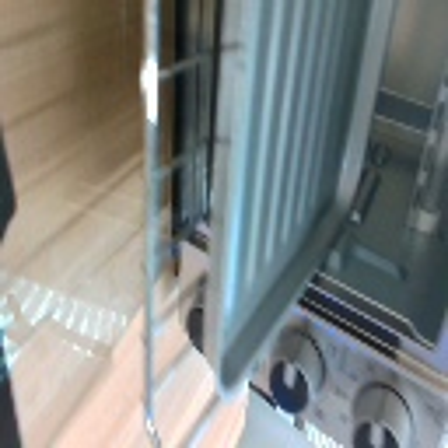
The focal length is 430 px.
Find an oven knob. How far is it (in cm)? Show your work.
Position in the image: (295, 376)
Edges: (271, 371), (323, 371)
Size in pixels = 323 - 271 = 52 px
Physical size: about 3.5 cm
Depth = focal length * physical size / size in pixels = 430 * 3.5 / 52 = 28.9 cm
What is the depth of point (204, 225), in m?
0.315
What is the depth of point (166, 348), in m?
0.388
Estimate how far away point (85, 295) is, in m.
0.264
